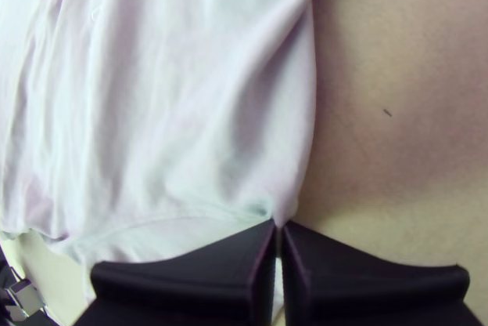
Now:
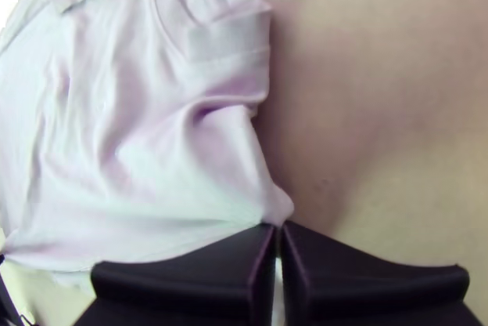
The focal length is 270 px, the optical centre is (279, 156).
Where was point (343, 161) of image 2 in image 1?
[423, 80]
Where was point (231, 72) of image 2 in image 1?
out of view
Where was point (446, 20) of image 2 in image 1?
out of view
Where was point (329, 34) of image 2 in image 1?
out of view
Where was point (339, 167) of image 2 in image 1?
[417, 86]
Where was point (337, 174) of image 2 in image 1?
[414, 95]
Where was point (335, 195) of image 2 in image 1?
[409, 123]
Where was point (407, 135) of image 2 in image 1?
out of view
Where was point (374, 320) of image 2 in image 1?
on the gripper
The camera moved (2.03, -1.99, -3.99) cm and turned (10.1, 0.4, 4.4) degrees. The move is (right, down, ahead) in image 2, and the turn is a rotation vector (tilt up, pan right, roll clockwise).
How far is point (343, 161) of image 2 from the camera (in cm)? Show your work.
In image 1: (423, 80)
Lens distortion: too large to triangulate
Estimated depth ~ 13.5 cm
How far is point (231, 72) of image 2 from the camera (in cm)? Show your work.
In image 1: out of view, so can't triangulate
Estimated depth ~ 13.0 cm
